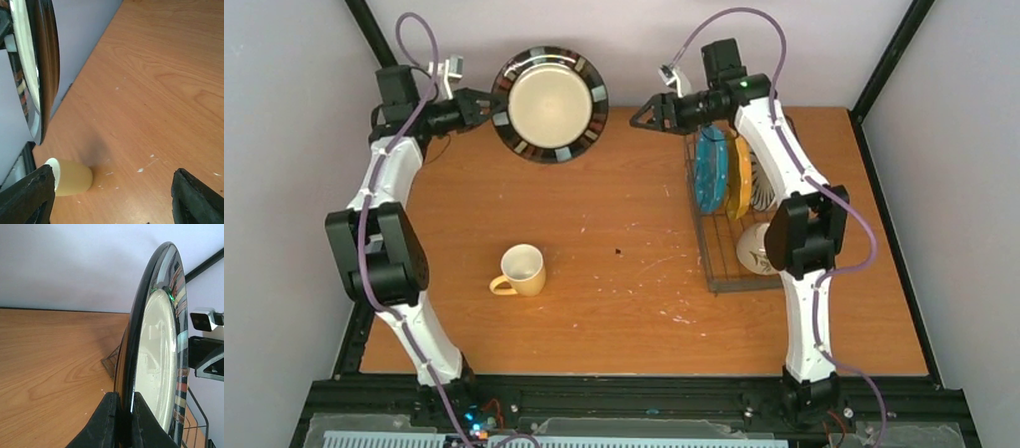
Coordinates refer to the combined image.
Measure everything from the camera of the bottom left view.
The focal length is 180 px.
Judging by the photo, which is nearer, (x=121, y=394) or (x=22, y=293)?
(x=121, y=394)

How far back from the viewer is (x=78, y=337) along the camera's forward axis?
54.4cm

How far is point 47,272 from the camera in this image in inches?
15.41

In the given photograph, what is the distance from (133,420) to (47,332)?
1.433 feet

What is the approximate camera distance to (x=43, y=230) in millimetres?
298

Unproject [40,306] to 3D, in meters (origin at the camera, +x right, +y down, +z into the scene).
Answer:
(-0.192, -0.078, 0.495)

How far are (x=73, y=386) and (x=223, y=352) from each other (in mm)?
324

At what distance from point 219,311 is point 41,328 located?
75.7 centimetres

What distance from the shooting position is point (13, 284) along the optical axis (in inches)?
14.85

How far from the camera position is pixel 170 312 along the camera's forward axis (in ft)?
0.615

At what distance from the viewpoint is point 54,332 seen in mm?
484

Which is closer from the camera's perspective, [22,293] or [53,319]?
[22,293]

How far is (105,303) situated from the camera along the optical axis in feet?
2.250

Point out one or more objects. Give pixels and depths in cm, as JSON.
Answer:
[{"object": "plate", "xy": [158, 345], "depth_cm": 17.7}]

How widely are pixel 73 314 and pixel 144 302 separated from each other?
52.2 cm

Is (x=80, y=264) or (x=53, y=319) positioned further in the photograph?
(x=53, y=319)

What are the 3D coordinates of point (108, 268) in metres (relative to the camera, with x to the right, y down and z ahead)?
(-0.009, -0.178, 0.486)

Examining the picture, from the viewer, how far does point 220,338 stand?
336 mm
